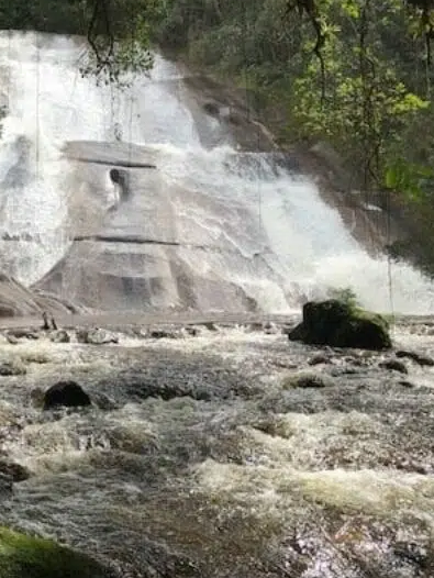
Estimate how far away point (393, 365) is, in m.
9.62
